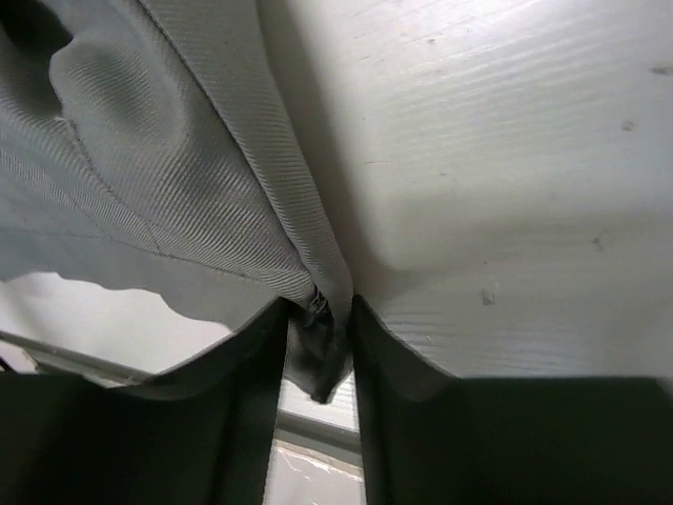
- Point to the clothing, then give the depth in mm.
= (158, 179), 118 mm
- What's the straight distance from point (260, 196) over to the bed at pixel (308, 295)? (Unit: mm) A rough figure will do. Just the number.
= not in the image
- Point (398, 247) from the table at pixel (505, 158), distance? (Unit: mm) A rough figure will do. Just the number.
= 42
- Let me know the depth of point (84, 48). (Unit: mm) A rough figure will do. Just the number.
= 114
